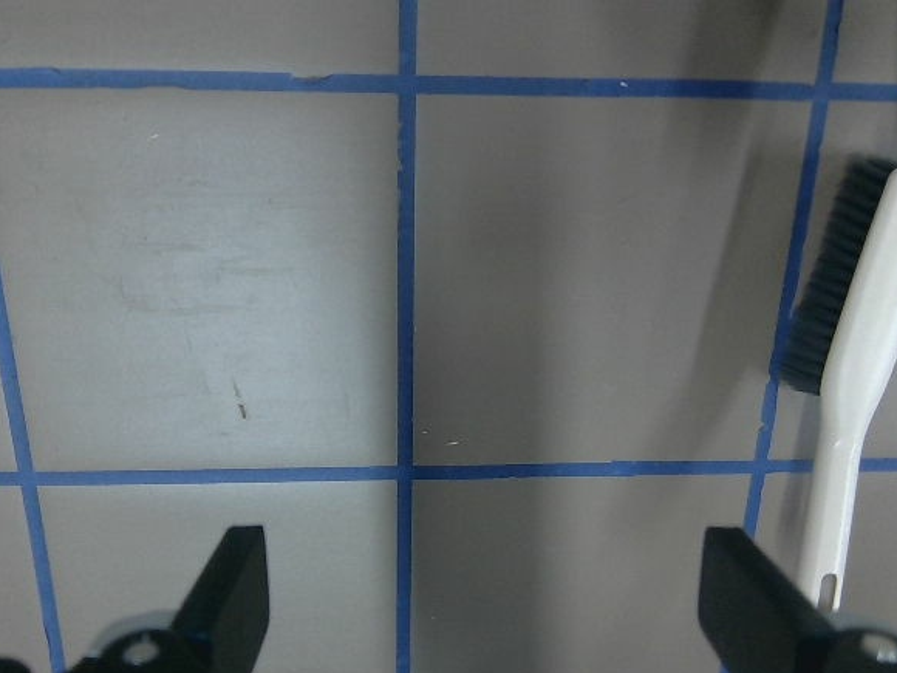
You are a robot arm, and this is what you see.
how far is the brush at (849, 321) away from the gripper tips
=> 33.1 cm
